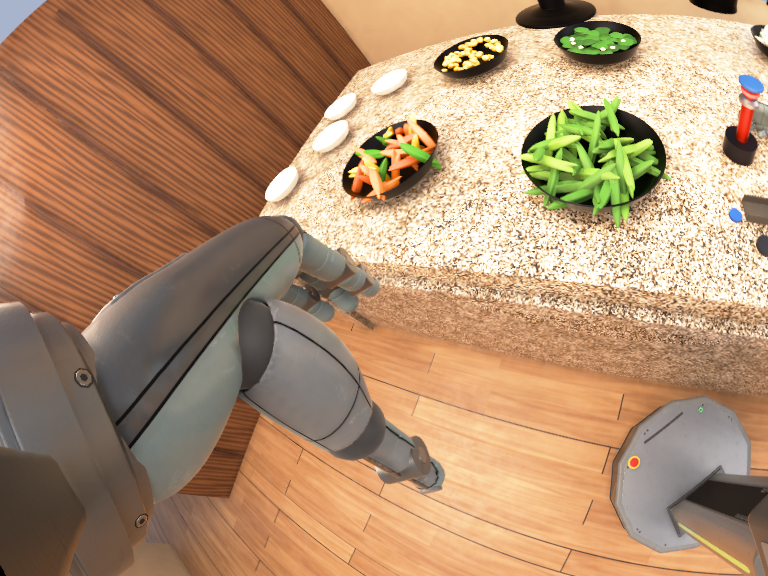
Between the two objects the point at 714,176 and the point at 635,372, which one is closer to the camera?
the point at 714,176

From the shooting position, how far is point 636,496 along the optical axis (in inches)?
29.14

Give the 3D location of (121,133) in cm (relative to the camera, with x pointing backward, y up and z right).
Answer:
(-126.4, 84.8, -144.1)

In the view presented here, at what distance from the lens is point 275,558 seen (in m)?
1.575

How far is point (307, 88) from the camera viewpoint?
7.209 feet

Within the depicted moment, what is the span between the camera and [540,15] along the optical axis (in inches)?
42.24

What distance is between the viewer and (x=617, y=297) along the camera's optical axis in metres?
0.565

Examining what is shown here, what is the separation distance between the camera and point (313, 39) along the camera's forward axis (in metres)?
2.129

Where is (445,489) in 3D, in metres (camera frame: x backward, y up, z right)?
(-1.358, -0.965, 0.295)

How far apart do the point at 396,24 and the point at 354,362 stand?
3.053 metres

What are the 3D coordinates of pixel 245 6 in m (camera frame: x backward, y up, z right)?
(-1.609, 2.024, -0.996)

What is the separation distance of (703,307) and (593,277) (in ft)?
0.855

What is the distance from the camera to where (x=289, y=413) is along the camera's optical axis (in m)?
0.089

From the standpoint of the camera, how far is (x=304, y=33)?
6.727 feet

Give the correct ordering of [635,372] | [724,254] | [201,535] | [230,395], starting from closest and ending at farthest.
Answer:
[230,395], [724,254], [635,372], [201,535]

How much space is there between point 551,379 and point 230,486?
7.686ft

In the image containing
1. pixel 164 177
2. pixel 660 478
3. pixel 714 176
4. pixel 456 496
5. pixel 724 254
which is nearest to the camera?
pixel 724 254

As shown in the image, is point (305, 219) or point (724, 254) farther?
point (305, 219)

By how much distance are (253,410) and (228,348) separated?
2.472 metres

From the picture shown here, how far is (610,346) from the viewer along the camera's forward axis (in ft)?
3.061

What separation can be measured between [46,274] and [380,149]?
176.9 cm

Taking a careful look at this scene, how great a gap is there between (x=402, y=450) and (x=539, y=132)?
2.826 ft
